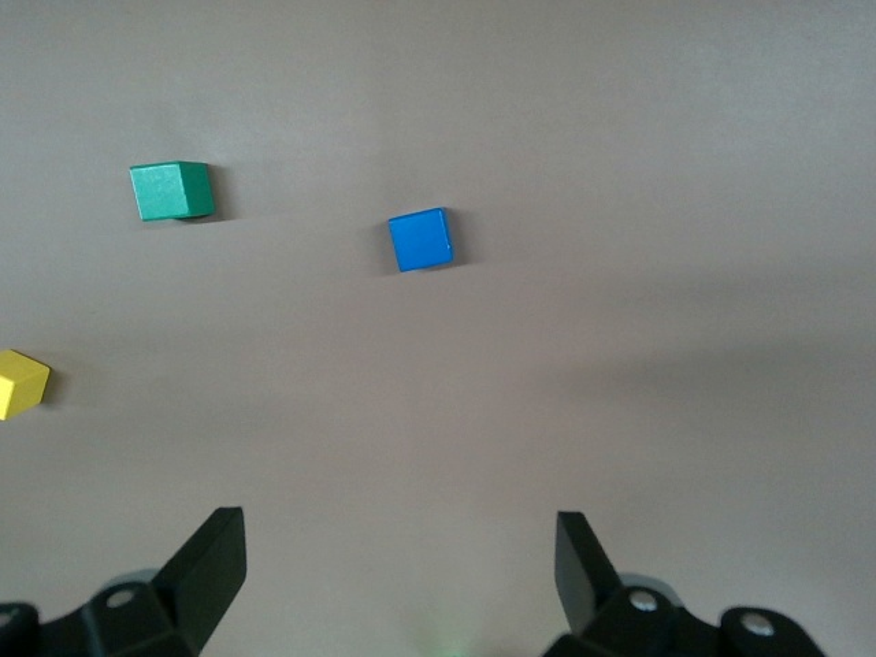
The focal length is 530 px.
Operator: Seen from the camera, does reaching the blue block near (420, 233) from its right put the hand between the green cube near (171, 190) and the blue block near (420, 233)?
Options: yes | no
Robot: no
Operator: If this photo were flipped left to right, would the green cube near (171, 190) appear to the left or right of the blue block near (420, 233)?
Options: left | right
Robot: right
